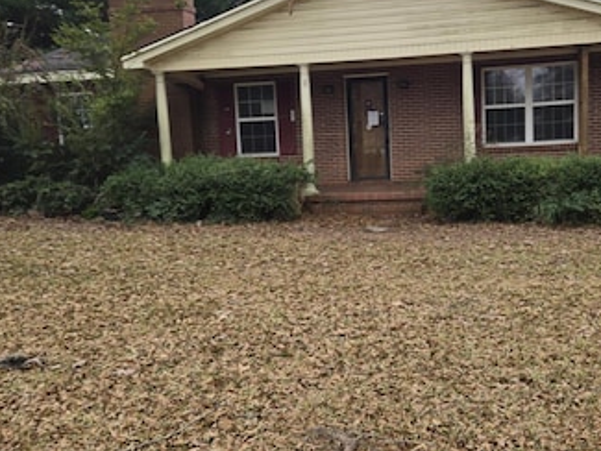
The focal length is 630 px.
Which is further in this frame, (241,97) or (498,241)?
(241,97)

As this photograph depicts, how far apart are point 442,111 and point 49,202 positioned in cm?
765

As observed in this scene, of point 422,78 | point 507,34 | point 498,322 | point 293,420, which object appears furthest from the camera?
point 422,78

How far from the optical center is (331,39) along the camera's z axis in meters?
11.5

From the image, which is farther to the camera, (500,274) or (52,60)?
(52,60)

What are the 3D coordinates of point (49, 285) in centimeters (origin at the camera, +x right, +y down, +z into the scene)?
(-252, 60, 671)

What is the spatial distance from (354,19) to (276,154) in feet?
12.1

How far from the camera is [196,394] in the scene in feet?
13.3

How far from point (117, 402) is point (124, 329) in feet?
4.44

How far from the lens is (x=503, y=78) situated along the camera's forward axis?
12348 millimetres

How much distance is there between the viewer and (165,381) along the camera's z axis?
4269mm

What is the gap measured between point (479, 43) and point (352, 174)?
3.96 m

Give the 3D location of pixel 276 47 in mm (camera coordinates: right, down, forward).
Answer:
(-412, -3309, 11747)

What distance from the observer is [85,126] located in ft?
39.0

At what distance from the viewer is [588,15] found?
10.3 metres

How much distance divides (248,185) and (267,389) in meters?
6.69

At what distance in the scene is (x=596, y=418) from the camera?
336 cm

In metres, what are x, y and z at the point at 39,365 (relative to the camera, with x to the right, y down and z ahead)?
(-1.80, 0.97, 4.64)

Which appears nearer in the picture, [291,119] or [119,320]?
[119,320]

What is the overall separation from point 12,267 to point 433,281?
4.72m

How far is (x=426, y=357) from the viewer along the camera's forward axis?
4.37 meters

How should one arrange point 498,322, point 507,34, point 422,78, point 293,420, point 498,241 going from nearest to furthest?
point 293,420
point 498,322
point 498,241
point 507,34
point 422,78

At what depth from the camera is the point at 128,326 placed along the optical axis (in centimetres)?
540
